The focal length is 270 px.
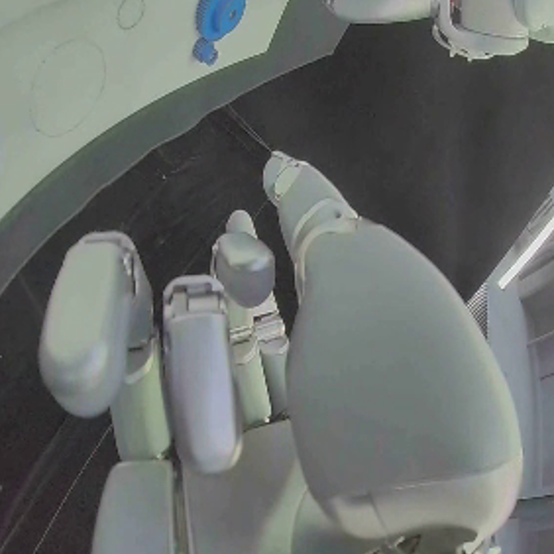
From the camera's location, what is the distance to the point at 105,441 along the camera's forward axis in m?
0.546

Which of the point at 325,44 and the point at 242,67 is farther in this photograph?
the point at 325,44

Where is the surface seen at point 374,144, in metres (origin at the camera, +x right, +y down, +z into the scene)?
(0.359, -0.402, 0.897)

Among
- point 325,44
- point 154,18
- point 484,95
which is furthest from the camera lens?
point 484,95

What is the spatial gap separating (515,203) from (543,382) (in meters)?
2.152

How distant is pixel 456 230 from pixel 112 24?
46.86 inches

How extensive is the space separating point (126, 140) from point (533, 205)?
1.346 m

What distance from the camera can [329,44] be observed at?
0.572 metres

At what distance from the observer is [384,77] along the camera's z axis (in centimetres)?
77.3

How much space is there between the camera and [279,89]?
34.96 inches

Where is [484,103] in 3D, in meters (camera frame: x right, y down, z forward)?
(0.739, -0.509, 0.679)

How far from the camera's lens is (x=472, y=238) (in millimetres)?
927

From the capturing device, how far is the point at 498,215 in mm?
840

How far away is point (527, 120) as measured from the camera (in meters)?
0.633

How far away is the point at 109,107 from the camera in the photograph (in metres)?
0.185

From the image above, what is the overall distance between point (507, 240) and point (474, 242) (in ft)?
0.554

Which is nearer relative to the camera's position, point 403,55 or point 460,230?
point 403,55
